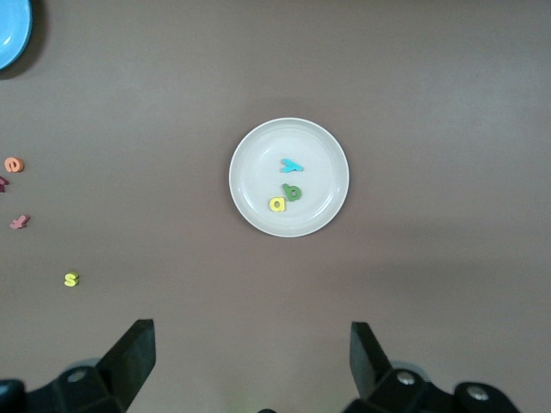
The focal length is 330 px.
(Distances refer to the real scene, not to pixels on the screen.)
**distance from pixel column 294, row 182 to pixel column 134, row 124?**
The estimated distance from pixel column 134, row 124 to pixel column 294, row 182 is 289mm.

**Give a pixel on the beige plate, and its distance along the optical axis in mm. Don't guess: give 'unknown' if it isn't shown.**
column 258, row 164, 568mm

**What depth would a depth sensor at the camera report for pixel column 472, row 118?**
Pixel column 472, row 118 lies at roughly 552mm from the camera.

